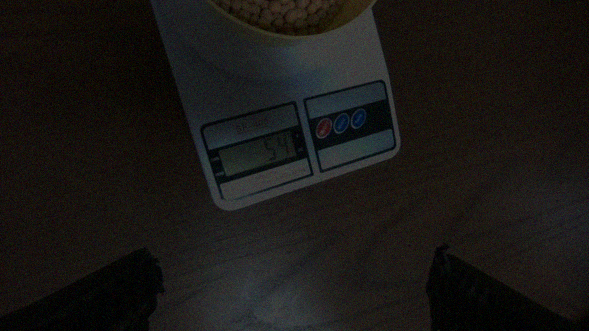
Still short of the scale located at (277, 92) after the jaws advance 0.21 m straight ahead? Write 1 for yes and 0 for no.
0
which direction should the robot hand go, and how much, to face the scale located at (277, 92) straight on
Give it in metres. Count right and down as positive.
(-0.013, -0.027)
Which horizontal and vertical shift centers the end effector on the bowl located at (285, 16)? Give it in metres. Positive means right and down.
(-0.006, -0.074)
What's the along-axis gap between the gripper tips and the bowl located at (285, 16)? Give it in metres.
0.126
